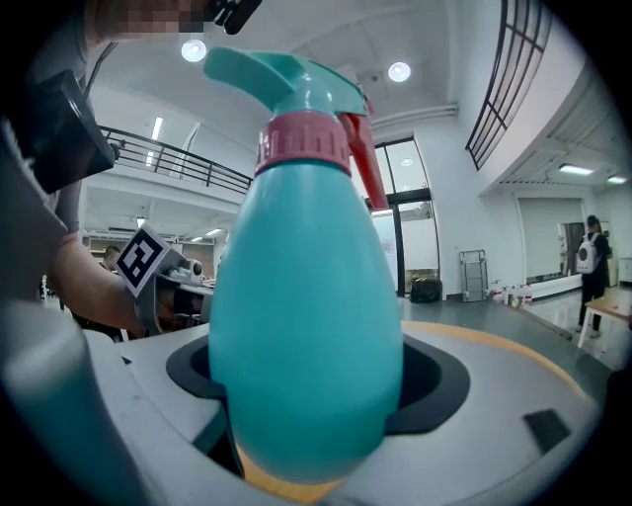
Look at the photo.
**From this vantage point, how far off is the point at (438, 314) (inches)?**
Somewhere near 74.9 in.

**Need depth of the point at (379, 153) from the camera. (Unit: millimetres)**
It's about 3483 mm away.

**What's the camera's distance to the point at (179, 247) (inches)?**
Around 85.1 in.

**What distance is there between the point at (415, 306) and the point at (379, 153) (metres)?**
Looks like 3.906 m.

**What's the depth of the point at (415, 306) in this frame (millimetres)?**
The camera is 2455 mm from the point at (415, 306).

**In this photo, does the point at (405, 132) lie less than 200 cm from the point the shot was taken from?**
No.

